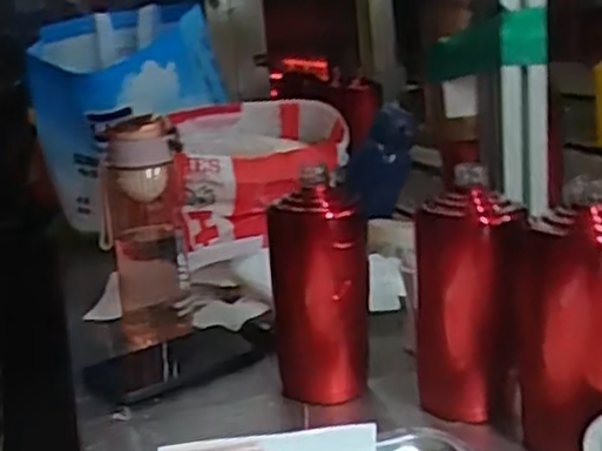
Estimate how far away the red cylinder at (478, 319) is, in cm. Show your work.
Edges: (472, 185), (472, 424)
True size ≈ 18.6 cm
Size in pixels = 424 - 185 = 239 px
Focal length ≈ 810 px
Depth = focal length · true size / size in pixels = 810 · 18.6 / 239 = 63.0 cm
